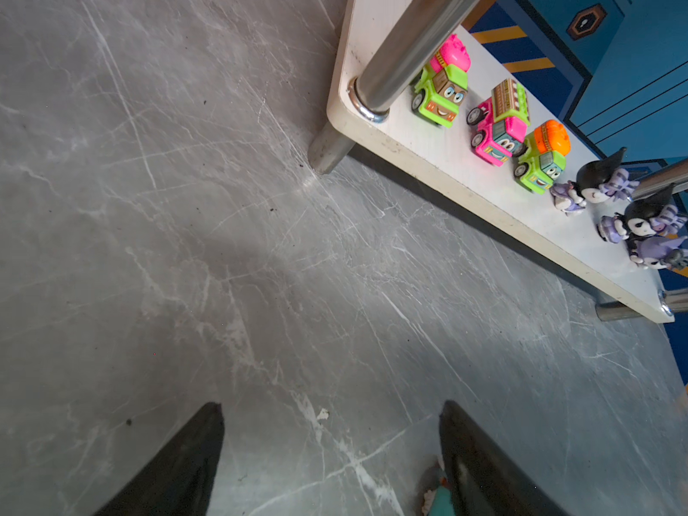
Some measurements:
### How far does the spot at pixel <10, 230> lie from the point of view of this shot? (Unit: centimetres) Answer in a sentence.
The distance from the camera to the spot at pixel <10, 230> comes out to 12.2 cm.

### How far does the spot at pixel <573, 177> lie from the point of view of this shot? (Unit: centimetres) Answer in a sentence.
The distance from the camera to the spot at pixel <573, 177> comes out to 33.8 cm.

### How far does the spot at pixel <148, 482> lie from the point of view of this shot? (Unit: centimetres) Answer in a sentence.
The distance from the camera to the spot at pixel <148, 482> comes out to 6.0 cm.

### How far does the spot at pixel <617, 208> lie from the point of view of this shot? (Unit: centimetres) Answer in a sentence.
The distance from the camera to the spot at pixel <617, 208> comes out to 39.5 cm.

### How far does the spot at pixel <435, 328> lie from the point of view of this shot? (Unit: centimetres) Answer in a sentence.
The distance from the camera to the spot at pixel <435, 328> comes out to 24.6 cm.

### How far does the spot at pixel <213, 35> lie from the point of view of this shot? (Unit: centimetres) Answer in a sentence.
The distance from the camera to the spot at pixel <213, 35> comes out to 21.0 cm.

### how far is the spot at pixel <573, 177> from the spot at pixel <148, 482> in real life
(Unit: centimetres) Answer in a sentence.
As the crow flies, the spot at pixel <148, 482> to the spot at pixel <573, 177> is 43.0 cm.

### Estimate the distance from the camera to the spot at pixel <66, 306>. (Unit: centimetres) Answer in a sentence.
From where the picture was taken, the spot at pixel <66, 306> is about 12.6 cm away.

